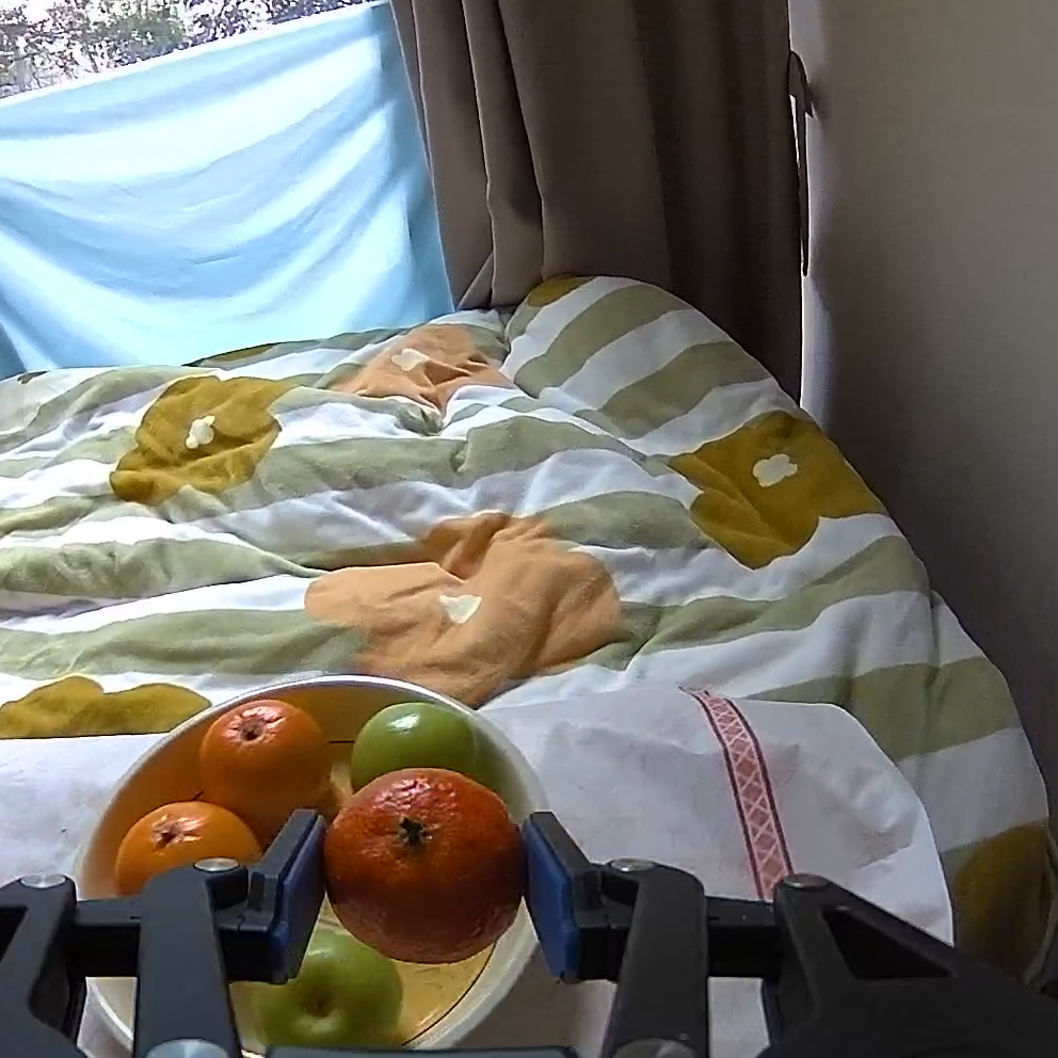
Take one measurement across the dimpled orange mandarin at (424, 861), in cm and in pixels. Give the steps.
True size ≈ 3.3 cm
Opposite edges: (424, 768), (424, 963)
Size in the image = 963 - 768 = 195 px
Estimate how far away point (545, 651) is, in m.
0.673
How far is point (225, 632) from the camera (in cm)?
72.1
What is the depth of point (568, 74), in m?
0.893
